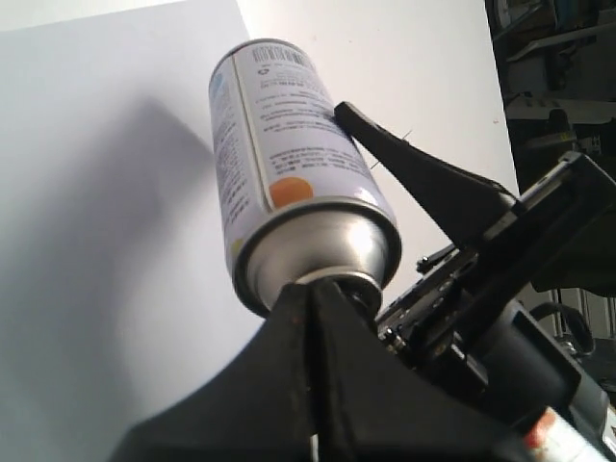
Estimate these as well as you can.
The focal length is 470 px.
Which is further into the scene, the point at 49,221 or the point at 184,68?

The point at 184,68

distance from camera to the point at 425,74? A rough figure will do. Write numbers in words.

Forty-nine centimetres

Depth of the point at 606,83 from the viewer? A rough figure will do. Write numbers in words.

Three hundred nine centimetres

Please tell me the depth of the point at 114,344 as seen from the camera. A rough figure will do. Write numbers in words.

Twenty-two centimetres

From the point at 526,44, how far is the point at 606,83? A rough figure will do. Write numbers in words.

Fifty-seven centimetres

